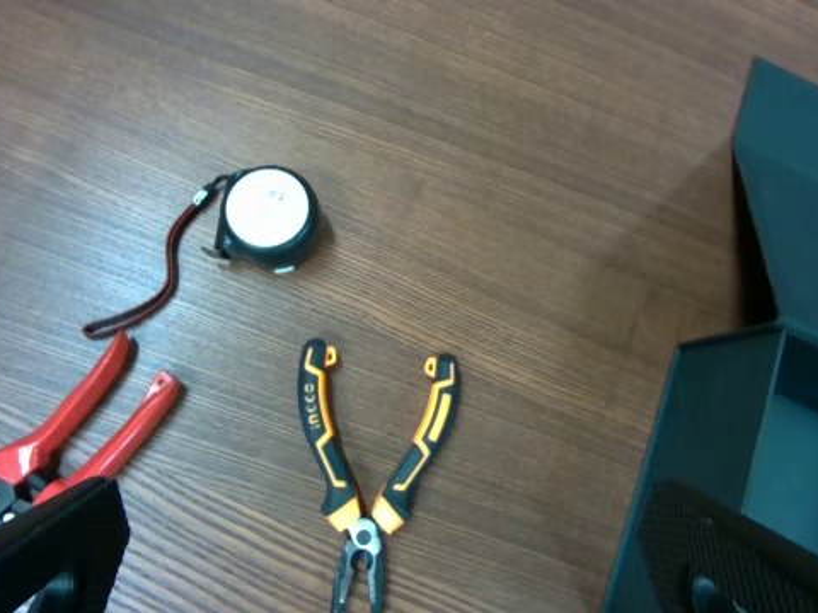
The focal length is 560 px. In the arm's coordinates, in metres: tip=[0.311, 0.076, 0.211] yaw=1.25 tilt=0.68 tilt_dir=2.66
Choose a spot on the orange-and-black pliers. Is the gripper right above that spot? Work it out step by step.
Orange-and-black pliers: at (343, 509)
Spot straight below the gripper: (333, 453)
Gap right in the image: about 0.006 m
Gap up in the image: about -0.028 m
Image right, in the arm's axes = (cos(yaw), sin(yaw)) = (cos(1.25), sin(1.25)) = (0.315, 0.949)
Image up, in the arm's axes = (-sin(yaw), cos(yaw)) = (-0.949, 0.315)
Move = gap right * image right + gap up * image up = 0.006 * (0.315, 0.949) + (-0.028) * (-0.949, 0.315) = (0.028, -0.003) m
Target = tip + move = (0.311, 0.076) + (0.028, -0.003) = (0.339, 0.073) m
Length of the move = sqrt(0.028^2 + (-0.003)^2) = 0.028 m
Lined up (within 0.02 m)? 0.028 >= 0.02, so no
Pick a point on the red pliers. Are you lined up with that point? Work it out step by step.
Red pliers: at (21, 482)
Spot straight below the gripper: (333, 453)
Gap right in the image: about -0.157 m
Gap up in the image: about -0.015 m
Image right, in the arm's axes = (cos(yaw), sin(yaw)) = (cos(1.25), sin(1.25)) = (0.315, 0.949)
Image up, in the arm's axes = (-sin(yaw), cos(yaw)) = (-0.949, 0.315)
Move = gap right * image right + gap up * image up = -0.157 * (0.315, 0.949) + (-0.015) * (-0.949, 0.315) = (-0.035, -0.154) m
Target = tip + move = (0.311, 0.076) + (-0.035, -0.154) = (0.276, -0.078) m
Length of the move = sqrt((-0.035)^2 + (-0.154)^2) = 0.158 m
Lined up (within 0.02 m)? 0.158 >= 0.02, so no
